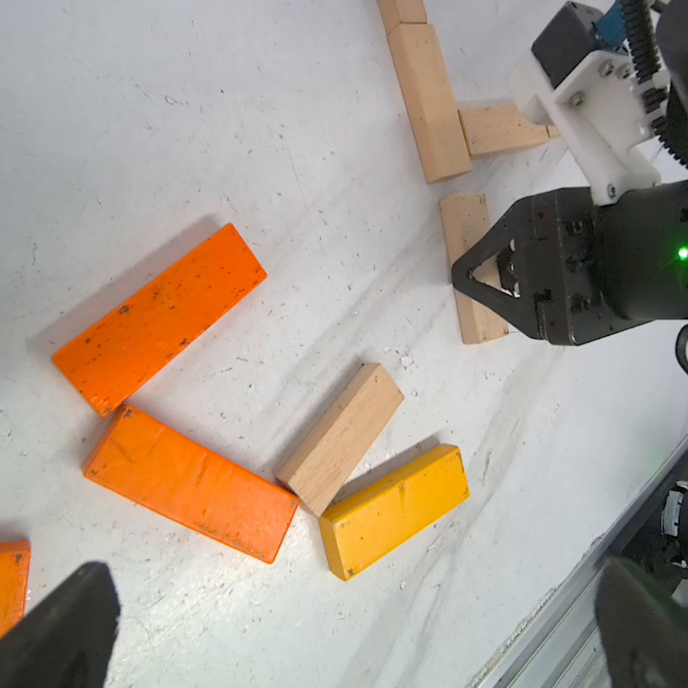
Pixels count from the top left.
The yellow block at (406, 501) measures 3.5 cm across.
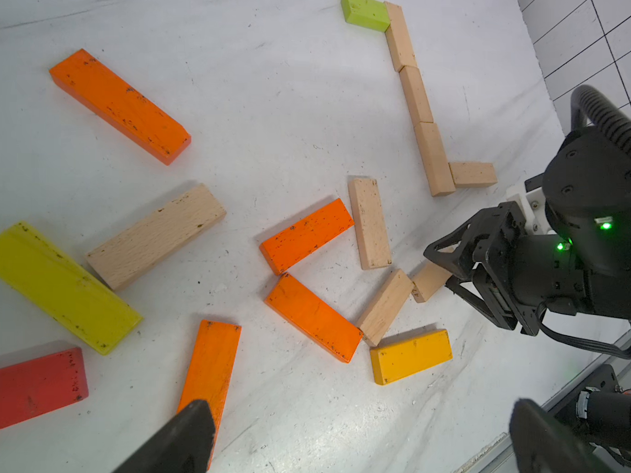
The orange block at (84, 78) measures 3.1 cm across.
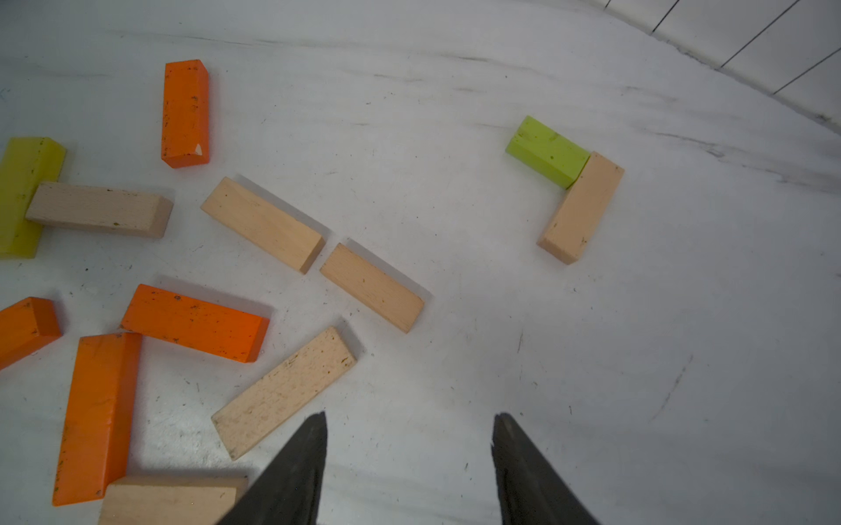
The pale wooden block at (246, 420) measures 2.9 cm across.
